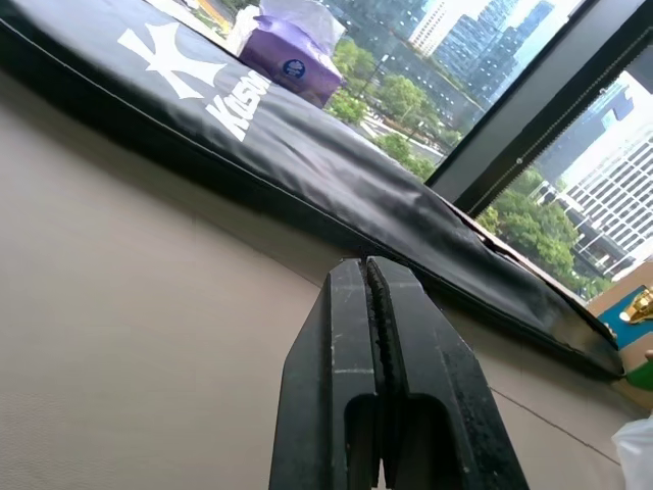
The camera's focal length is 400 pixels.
When the spot at pixel 383,369 and the spot at pixel 526,325 are compared by distance to the camera, the closer is the spot at pixel 383,369.
The camera is separated from the spot at pixel 387,353 by 6 cm.
From the spot at pixel 234,393 to the spot at pixel 383,369 it is 4 cm.
